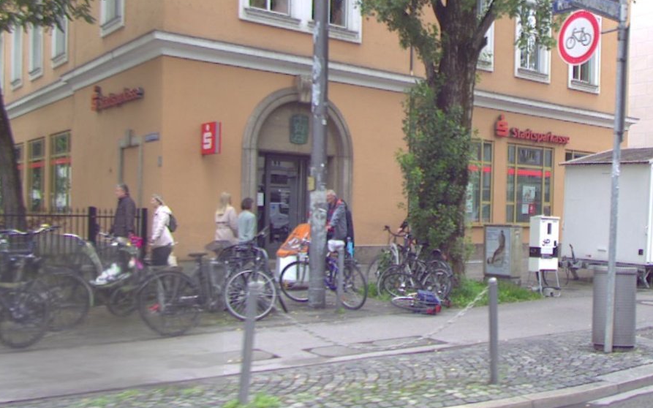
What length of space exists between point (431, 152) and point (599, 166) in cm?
575

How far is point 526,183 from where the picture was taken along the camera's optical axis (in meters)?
23.6

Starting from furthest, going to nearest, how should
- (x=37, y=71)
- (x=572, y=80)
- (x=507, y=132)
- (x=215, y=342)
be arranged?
(x=37, y=71) > (x=572, y=80) > (x=507, y=132) > (x=215, y=342)

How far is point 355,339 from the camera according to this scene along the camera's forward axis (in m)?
8.27

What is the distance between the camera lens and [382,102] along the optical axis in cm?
1909

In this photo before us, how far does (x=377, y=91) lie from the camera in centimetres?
1905

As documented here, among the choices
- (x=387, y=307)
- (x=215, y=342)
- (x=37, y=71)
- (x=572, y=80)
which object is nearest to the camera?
(x=215, y=342)

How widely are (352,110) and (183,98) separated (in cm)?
441

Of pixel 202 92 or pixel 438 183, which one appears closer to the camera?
pixel 438 183

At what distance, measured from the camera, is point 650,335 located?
8595mm

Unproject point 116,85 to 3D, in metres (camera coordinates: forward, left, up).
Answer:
(18.46, 5.00, 2.76)

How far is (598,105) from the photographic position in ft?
80.1

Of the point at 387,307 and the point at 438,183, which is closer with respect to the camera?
the point at 387,307

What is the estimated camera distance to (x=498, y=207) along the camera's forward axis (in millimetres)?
21680

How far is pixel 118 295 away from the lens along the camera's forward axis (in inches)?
230

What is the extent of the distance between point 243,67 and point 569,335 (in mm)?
10686

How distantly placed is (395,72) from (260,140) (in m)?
4.17

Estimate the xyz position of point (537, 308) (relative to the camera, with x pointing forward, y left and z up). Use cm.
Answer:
(1116, -335, -159)

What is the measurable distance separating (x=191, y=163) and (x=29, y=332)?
1099 cm

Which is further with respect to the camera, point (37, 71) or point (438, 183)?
point (37, 71)

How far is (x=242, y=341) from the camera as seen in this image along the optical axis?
8126mm

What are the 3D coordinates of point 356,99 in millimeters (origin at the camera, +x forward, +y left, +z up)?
(18678, -806, 2567)

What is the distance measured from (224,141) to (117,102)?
10.5 feet
